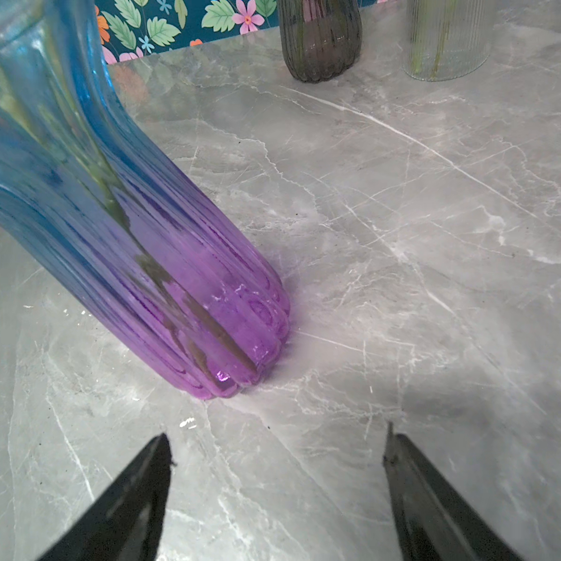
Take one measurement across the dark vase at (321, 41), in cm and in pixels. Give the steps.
True size ≈ 9.9 cm
Endpoints: (281, 41), (362, 41)
Size in pixels = 362 − 281 = 81 px
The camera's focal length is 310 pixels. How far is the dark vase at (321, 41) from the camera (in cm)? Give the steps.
Depth = focal length × true size ÷ size in pixels = 310 × 9.9 ÷ 81 = 37.9 cm
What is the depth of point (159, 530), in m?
0.087
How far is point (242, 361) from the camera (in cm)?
19.7
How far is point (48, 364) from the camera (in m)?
0.306
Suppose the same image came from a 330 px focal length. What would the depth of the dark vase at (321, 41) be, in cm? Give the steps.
Depth = focal length × true size ÷ size in pixels = 330 × 9.9 ÷ 81 = 40.3 cm
